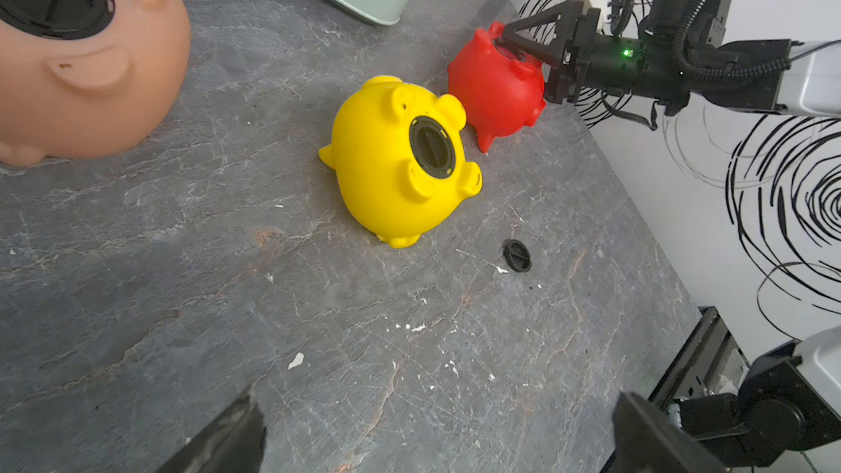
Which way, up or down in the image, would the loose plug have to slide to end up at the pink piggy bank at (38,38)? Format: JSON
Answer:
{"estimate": "up"}
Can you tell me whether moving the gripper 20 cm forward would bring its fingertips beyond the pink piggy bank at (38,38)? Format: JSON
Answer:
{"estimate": true}
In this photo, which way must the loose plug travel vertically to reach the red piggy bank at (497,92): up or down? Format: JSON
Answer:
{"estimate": "up"}
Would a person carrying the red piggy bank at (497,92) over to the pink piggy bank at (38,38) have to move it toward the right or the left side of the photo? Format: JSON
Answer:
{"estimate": "left"}
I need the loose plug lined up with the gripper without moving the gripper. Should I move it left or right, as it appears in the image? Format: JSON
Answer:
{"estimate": "left"}
